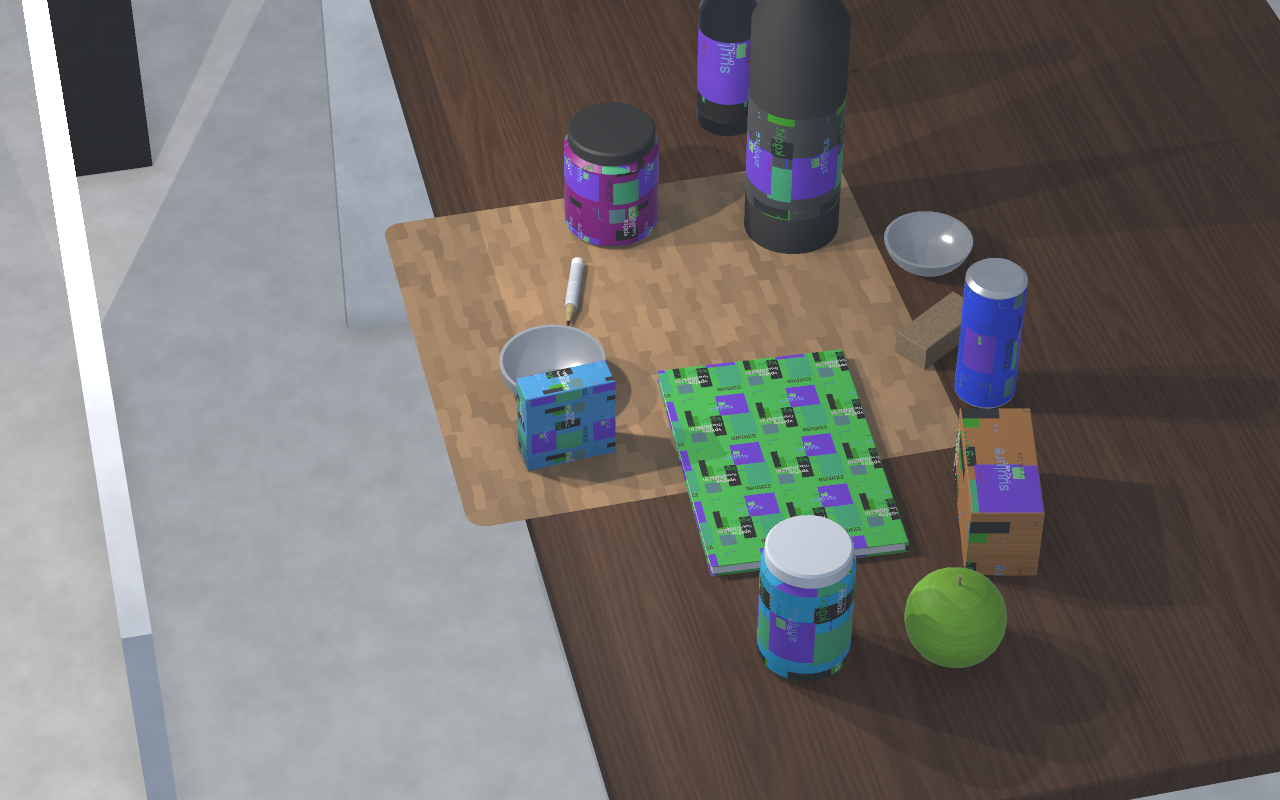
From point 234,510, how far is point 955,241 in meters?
1.19

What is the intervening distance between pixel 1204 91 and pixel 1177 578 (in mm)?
677

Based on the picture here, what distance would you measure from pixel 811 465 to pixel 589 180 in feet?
1.20

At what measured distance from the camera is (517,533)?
364.2 centimetres

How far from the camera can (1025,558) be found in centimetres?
249.7

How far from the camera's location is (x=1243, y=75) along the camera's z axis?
118.94 inches

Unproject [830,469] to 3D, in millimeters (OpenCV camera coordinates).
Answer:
(162, 59, 2586)

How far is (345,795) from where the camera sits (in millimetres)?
3343

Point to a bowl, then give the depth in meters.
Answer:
(928,243), 2.819 meters

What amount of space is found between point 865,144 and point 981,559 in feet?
1.91

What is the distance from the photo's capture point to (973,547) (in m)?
2.49

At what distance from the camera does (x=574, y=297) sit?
2.75 m

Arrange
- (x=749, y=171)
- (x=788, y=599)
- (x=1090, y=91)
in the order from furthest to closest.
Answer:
(x=1090, y=91)
(x=749, y=171)
(x=788, y=599)

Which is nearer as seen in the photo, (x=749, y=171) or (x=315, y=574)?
(x=749, y=171)

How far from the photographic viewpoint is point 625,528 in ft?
8.36

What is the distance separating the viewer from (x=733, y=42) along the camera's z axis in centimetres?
287.0

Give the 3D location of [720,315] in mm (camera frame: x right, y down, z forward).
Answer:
(73, -76, 2750)

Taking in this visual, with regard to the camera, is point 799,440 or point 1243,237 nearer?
point 799,440

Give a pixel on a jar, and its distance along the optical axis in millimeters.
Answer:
(806, 598), 2352 millimeters
